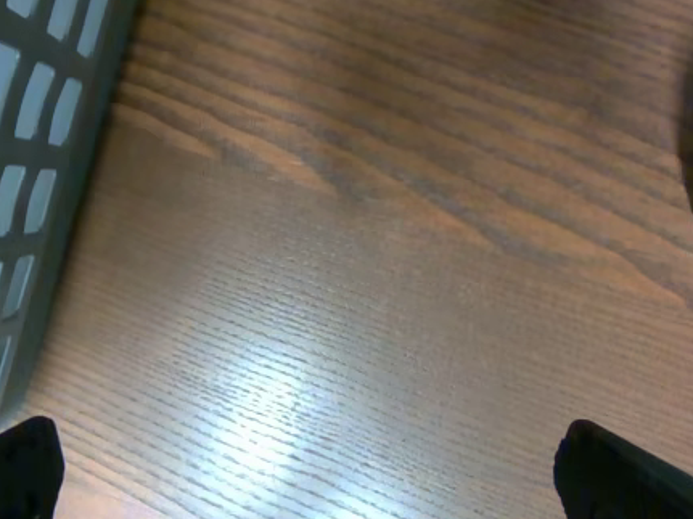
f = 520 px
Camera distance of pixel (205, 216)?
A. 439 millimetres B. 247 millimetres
B
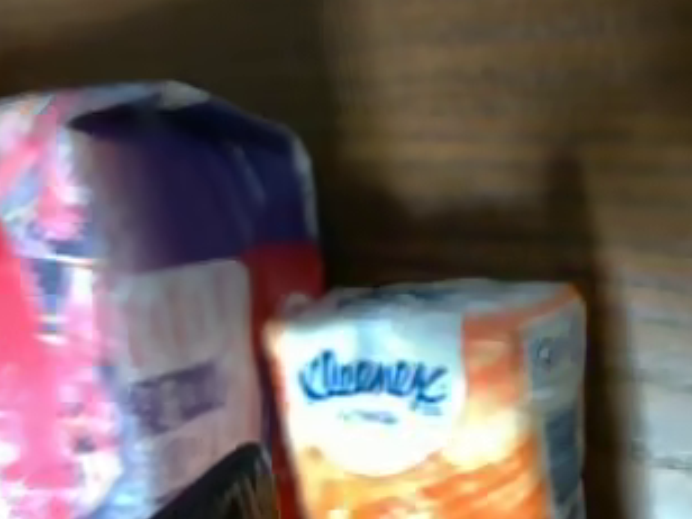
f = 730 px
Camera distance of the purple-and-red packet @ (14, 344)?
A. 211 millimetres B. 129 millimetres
B
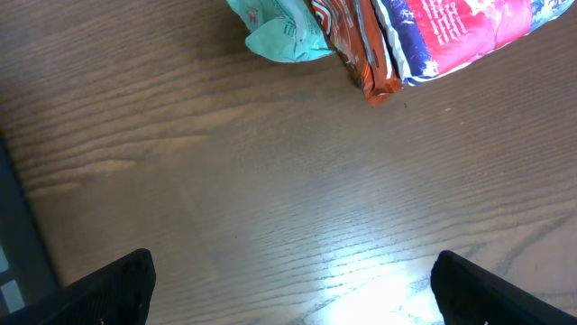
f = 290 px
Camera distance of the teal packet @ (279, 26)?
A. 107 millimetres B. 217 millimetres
B
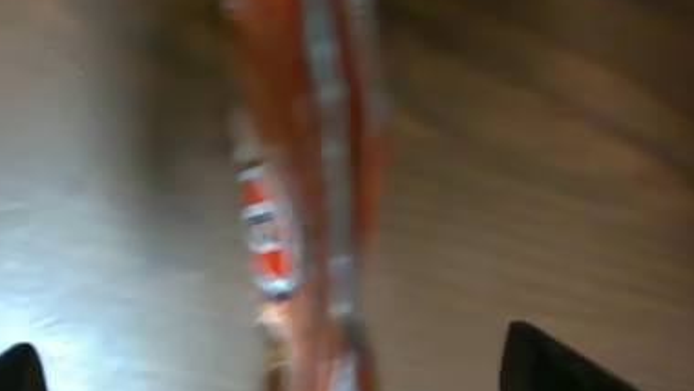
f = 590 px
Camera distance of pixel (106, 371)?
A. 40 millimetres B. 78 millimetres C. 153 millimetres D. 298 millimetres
C
